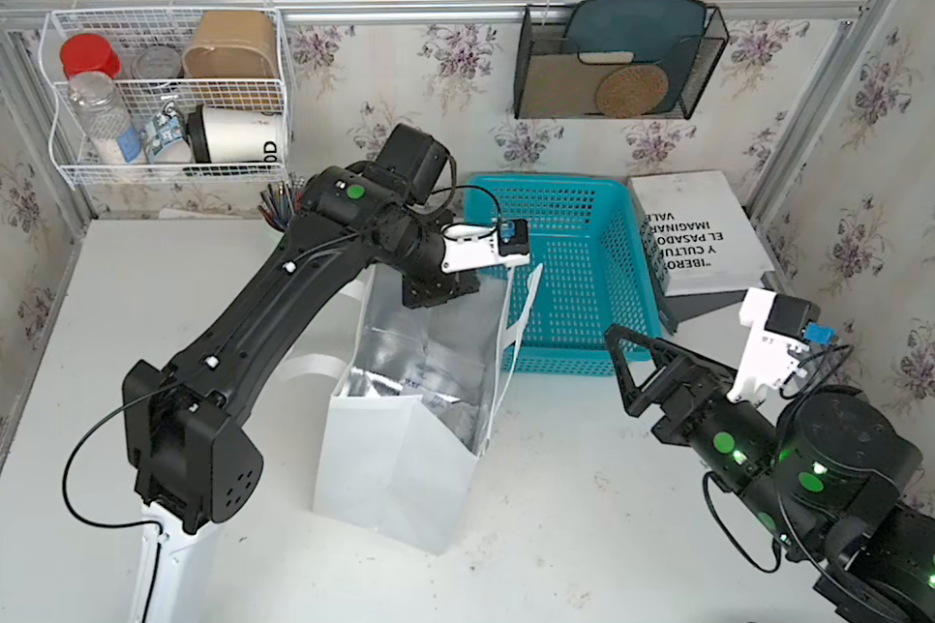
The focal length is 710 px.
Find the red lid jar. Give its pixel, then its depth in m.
(82, 52), 0.940 m
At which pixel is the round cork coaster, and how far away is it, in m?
(622, 91), 0.993 m
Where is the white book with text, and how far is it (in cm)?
(704, 238), 108.7 cm
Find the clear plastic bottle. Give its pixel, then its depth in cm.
(102, 121), 93.3 cm
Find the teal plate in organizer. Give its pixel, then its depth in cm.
(643, 29), 94.5 cm
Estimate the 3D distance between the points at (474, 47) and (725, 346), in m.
0.583
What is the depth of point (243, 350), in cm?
53.3
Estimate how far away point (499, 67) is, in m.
1.070
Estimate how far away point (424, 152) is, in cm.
67.2
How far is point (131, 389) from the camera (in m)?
0.523
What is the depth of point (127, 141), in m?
0.930
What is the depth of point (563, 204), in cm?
116.2
